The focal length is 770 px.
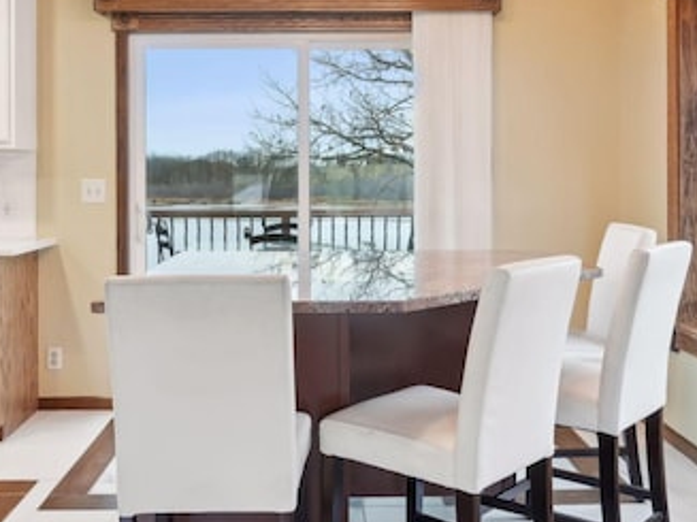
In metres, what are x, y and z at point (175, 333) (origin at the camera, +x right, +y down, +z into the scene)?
(-0.38, 0.15, 1.68)

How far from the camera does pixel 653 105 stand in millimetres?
3686

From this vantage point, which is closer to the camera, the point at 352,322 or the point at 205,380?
the point at 205,380

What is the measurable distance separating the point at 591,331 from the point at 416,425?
55.4 inches

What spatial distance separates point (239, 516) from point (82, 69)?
269 centimetres

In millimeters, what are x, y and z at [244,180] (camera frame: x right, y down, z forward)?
(-584, -455, 4238)

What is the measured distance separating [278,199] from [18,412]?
1.70 m

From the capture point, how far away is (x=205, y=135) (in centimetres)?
420

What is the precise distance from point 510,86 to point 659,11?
83cm

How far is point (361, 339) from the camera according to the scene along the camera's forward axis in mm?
2482

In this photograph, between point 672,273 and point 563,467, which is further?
point 563,467

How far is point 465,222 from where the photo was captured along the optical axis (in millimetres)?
4057

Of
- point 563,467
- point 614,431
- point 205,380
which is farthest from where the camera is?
point 563,467

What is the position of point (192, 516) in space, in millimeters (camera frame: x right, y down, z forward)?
(-441, 715, 2227)

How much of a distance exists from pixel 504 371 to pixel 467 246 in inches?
89.3

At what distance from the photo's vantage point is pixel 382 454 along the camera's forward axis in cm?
196

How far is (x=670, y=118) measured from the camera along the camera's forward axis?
11.4 feet

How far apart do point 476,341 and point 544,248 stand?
2593 millimetres

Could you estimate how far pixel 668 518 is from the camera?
255 cm

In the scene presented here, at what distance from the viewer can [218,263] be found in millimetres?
2762

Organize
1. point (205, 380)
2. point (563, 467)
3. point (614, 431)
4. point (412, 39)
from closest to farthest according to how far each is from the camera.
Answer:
point (205, 380) → point (614, 431) → point (563, 467) → point (412, 39)

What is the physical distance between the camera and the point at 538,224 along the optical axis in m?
4.20

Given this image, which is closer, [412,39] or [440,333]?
[440,333]
